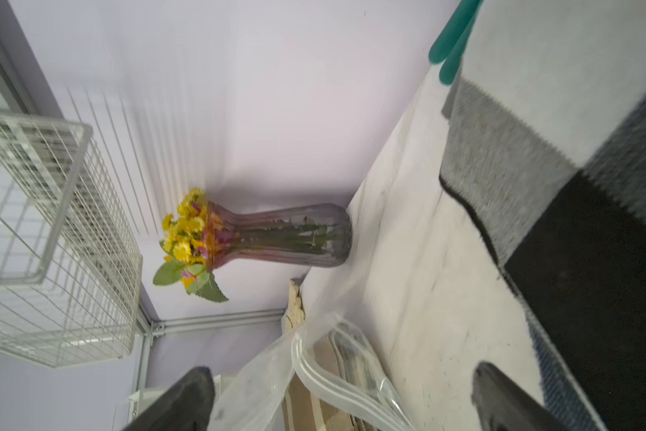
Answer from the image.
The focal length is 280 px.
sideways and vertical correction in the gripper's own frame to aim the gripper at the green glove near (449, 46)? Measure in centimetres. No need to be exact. You'd move 10 centimetres right and 11 centimetres up.
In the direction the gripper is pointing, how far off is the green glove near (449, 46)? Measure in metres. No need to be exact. The green glove near (449, 46): 0.22 metres.
